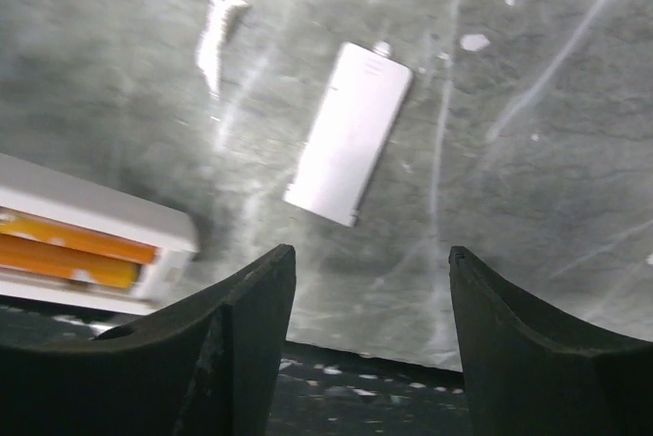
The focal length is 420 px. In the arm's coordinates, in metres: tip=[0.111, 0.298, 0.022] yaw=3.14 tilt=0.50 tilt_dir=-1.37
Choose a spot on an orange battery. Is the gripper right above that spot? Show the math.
Orange battery: pixel (20, 225)
Where the gripper would land: (376, 233)
Offset right in the image ≈ -0.096 m
Offset up in the image ≈ 0.021 m
Image right, in the arm's axes = (cos(yaw), sin(yaw)) = (cos(3.14), sin(3.14)) = (-1.000, 0.002)
Image up, in the arm's axes = (-sin(yaw), cos(yaw)) = (-0.002, -1.000)
Move = offset right * image right + offset up * image up = -0.096 * (-1.000, 0.002) + 0.021 * (-0.002, -1.000) = (0.096, -0.021) m
Target = tip + move = (0.111, 0.298) + (0.096, -0.021) = (0.207, 0.277) m
Distance to move = sqrt(0.096^2 + (-0.021)^2) = 0.098 m
Lined up (within 0.02 m)? 0.098 >= 0.02, so no
